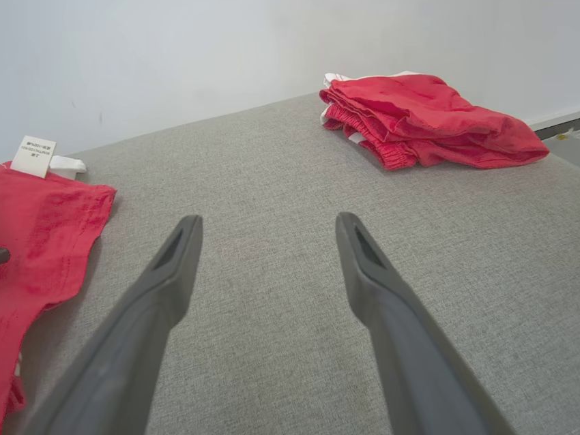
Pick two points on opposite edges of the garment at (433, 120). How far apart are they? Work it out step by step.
Physical size ≈ 18.3 cm
Opposite edges: (321, 122), (517, 119)
Apparent size = √((517 − 321)² + (122 − 119)²) = 196 px
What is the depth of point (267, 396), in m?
0.171
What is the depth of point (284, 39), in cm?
61.4
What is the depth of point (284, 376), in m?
0.177
